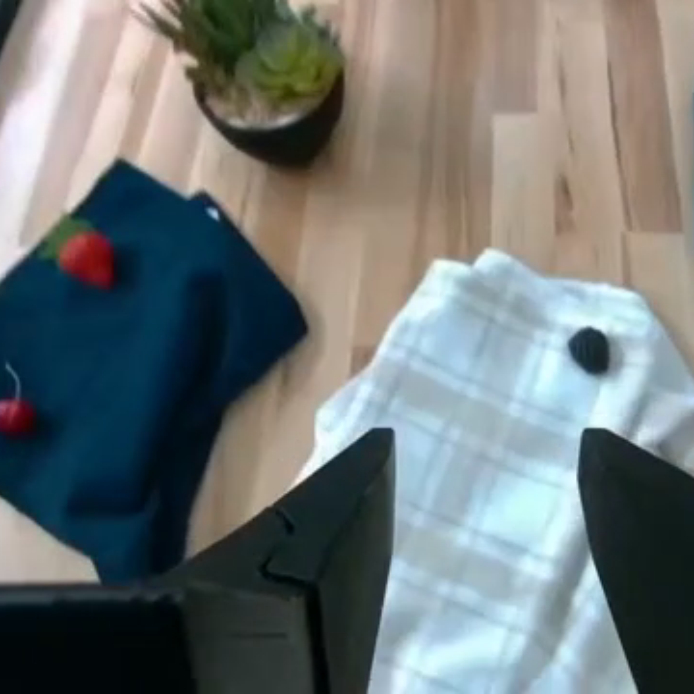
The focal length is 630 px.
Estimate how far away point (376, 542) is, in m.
0.086
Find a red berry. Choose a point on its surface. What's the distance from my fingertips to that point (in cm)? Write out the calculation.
Where the fingertips would meet: at (499, 461), depth ≈ 11.0 cm
Red berry: at (83, 259), depth ≈ 40.0 cm
Ahead = object depth - fingertip depth = 40.0 - 11.0 = 29.0 cm
Right of the fingertips ≈ -24.0 cm
Down from the fingertips ≈ -7.9 cm
Straight-line distance = sqrt(ahead^2 + right^2 + down^2) = sqrt(29.0^2 + (-24.0)^2 + (-7.9)^2) = 38.5 cm
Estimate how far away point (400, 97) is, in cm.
48.2
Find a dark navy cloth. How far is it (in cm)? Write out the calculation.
Pixel: (135, 357)
Opposite edges: (13, 506), (227, 216)
Apparent size = sqrt((227 - 13)^2 + (506 - 216)^2) = 360 px
True size ≈ 22.5 cm
Depth = focal length * true size / apparent size = 630 * 22.5 / 360 = 39.4 cm
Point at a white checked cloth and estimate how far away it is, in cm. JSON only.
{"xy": [473, 384], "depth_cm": 36.9}
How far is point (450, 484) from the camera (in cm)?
34.9
